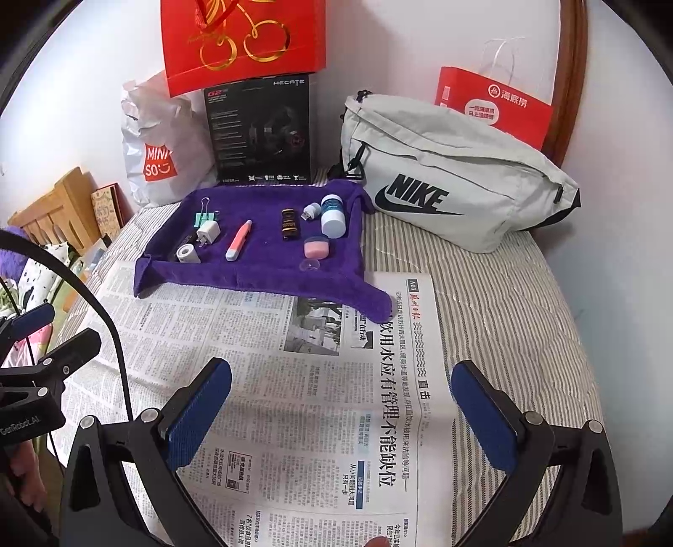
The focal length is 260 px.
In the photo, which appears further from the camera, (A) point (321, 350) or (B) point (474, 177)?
(B) point (474, 177)

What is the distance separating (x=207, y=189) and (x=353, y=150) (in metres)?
0.289

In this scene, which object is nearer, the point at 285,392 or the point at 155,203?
the point at 285,392

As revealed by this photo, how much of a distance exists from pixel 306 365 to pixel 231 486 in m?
0.150

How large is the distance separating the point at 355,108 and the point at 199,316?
0.379 meters

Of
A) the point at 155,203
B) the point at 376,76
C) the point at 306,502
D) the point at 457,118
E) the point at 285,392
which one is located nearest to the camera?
the point at 306,502

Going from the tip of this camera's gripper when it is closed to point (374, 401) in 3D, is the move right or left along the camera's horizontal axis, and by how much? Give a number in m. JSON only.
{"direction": "right", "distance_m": 0.030}

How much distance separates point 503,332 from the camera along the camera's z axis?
0.286 metres

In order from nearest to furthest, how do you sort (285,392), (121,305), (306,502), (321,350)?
(306,502)
(285,392)
(321,350)
(121,305)

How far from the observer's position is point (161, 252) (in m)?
0.348

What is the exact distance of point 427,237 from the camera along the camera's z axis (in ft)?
1.320

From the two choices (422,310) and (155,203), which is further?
(155,203)

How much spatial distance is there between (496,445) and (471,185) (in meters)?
0.348

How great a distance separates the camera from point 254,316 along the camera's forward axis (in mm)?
297

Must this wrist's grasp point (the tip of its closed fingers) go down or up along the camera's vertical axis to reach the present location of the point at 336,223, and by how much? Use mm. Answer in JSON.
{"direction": "up", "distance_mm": 126}

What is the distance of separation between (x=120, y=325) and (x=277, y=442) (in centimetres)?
28.4

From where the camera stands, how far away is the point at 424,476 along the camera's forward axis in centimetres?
18.3

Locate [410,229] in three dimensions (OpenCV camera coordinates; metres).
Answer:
(0.115, -0.096, 0.415)

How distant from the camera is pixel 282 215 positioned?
0.415 metres

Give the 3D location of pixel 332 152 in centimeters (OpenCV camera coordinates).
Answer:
(-2.2, -30.5, 53.5)

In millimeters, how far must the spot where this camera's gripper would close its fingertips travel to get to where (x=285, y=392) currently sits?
138

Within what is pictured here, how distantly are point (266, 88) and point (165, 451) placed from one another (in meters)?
0.503

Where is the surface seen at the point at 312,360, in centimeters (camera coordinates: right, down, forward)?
(-3.0, 7.7, 26.3)

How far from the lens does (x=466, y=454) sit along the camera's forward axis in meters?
0.193

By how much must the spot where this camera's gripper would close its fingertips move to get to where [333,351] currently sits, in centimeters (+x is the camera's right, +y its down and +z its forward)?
(-1.0, 3.3, 14.1)

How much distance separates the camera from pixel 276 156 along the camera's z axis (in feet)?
1.489

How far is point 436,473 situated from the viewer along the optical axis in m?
0.184
